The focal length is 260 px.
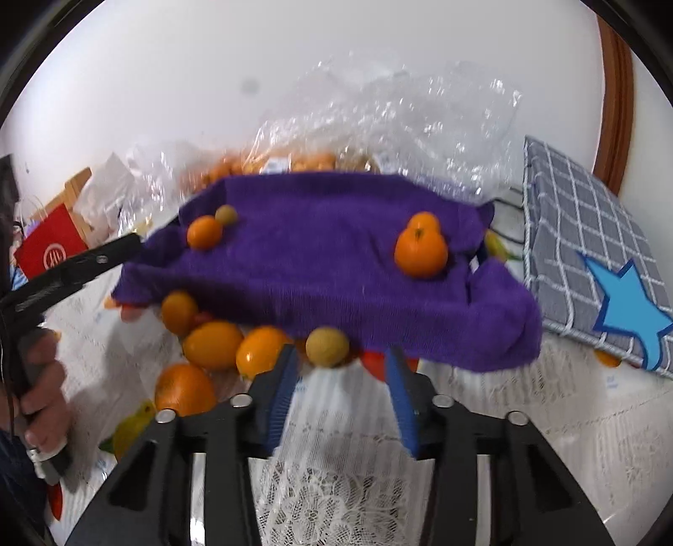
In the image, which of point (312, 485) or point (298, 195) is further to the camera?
point (298, 195)

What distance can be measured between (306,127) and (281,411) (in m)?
0.423

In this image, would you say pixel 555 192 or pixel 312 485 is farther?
pixel 555 192

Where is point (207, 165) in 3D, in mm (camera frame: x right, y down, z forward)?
(-235, -211, 375)

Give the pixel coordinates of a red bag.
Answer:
[53, 248]

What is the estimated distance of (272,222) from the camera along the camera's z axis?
0.913ft

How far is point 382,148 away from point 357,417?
31.9 cm

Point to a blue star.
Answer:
(628, 306)

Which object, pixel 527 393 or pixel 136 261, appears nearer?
pixel 527 393

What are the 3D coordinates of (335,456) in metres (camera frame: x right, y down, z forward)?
(-0.003, 0.090, 0.115)

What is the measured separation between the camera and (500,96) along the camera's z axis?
0.183 metres

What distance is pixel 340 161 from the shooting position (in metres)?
0.354

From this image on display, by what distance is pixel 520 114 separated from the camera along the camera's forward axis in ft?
1.009

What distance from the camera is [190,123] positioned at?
43.2cm

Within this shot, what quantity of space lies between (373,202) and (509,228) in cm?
16.8

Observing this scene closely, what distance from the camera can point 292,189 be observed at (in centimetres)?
31.4

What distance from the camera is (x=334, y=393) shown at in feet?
0.471

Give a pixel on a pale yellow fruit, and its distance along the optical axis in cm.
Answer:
(327, 347), 14.7 cm

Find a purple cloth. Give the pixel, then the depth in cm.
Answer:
[320, 252], 23.3 cm

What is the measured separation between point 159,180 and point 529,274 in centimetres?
52.3

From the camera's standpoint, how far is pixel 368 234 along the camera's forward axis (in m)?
0.243
